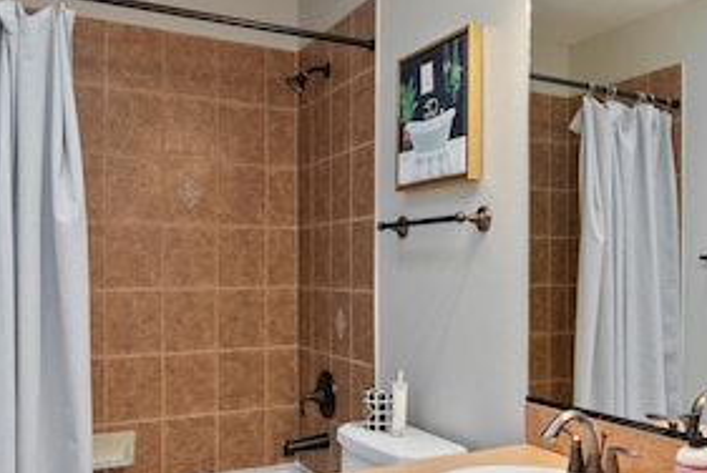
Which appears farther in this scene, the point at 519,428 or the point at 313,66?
the point at 313,66

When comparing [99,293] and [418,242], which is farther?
[99,293]

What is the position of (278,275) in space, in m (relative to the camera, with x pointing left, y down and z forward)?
(0.30, 0.17, 3.13)

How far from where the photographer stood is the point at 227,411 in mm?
2998

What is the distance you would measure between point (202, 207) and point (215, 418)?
2.82 ft

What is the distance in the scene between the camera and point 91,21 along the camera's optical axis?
2903 mm

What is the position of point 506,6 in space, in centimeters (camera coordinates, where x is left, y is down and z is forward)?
(-40, -58, 180)

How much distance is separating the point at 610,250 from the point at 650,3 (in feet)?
1.72

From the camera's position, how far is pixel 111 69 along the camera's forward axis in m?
2.92

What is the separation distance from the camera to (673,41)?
54.4 inches

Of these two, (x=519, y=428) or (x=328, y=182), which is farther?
(x=328, y=182)

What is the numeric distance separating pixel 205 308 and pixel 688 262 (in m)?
2.11

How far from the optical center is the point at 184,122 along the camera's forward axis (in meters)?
3.01

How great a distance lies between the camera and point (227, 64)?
10.1ft

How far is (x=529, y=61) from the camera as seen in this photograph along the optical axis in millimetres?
1709

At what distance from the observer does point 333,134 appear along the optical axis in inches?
112

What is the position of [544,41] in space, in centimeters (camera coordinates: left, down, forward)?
(-46, -46, 166)

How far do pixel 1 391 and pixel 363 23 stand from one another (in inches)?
63.8

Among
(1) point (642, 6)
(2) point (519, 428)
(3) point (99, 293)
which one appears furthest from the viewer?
(3) point (99, 293)

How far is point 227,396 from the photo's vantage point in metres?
3.00

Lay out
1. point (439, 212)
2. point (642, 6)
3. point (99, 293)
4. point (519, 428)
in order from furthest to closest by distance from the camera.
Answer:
point (99, 293) → point (439, 212) → point (519, 428) → point (642, 6)

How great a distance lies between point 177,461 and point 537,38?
7.00ft

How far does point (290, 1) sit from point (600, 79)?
201 cm
